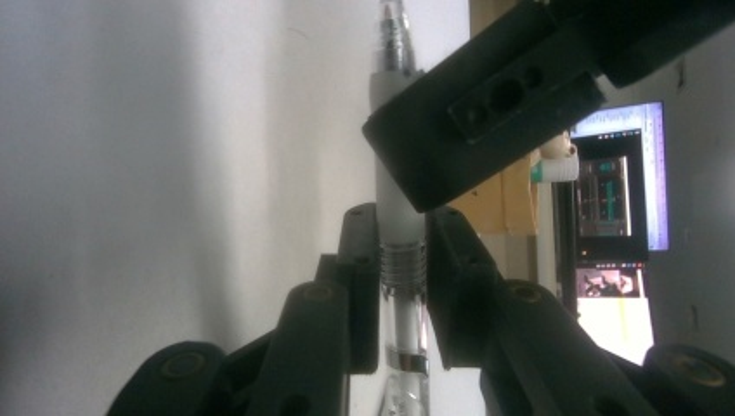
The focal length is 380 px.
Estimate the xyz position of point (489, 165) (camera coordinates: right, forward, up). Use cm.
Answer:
(2.2, 6.9, 0.8)

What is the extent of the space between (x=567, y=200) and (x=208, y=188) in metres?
1.291

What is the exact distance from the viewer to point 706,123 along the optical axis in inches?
120.90

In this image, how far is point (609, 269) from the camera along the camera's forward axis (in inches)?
70.66

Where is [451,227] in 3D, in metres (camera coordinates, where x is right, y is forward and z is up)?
(0.019, 0.086, -0.005)

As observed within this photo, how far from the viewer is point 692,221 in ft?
10.610

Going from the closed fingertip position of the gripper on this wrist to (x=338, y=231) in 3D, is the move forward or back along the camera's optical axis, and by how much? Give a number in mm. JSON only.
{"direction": "forward", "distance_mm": 62}

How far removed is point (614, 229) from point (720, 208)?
2.152m

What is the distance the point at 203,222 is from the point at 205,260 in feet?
0.036

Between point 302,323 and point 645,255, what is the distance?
6.923 feet

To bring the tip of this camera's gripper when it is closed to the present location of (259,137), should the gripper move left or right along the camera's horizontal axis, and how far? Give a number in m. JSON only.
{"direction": "left", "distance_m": 0.046}

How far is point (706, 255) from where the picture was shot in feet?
10.391

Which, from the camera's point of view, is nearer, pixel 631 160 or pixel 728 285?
pixel 631 160

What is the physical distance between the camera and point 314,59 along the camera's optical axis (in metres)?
0.163

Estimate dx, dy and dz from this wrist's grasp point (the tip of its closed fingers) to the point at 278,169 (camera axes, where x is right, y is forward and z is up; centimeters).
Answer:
(-4.1, 2.5, 2.1)

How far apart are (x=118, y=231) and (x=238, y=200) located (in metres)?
0.038

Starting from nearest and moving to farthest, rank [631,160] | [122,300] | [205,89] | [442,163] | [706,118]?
1. [442,163]
2. [122,300]
3. [205,89]
4. [631,160]
5. [706,118]

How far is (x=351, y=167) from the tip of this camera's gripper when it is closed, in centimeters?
8.3

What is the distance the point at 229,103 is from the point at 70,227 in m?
0.058

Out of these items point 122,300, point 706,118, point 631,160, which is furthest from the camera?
point 706,118

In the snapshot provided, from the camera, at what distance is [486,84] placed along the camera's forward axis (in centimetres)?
6.6

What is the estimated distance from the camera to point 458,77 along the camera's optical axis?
0.067 m

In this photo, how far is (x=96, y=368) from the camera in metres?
0.080

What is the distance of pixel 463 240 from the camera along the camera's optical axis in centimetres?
8.2

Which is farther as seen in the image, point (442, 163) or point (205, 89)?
point (205, 89)

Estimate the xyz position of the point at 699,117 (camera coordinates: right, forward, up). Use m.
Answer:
(2.769, 3.116, 0.759)

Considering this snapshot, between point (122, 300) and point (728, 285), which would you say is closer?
point (122, 300)
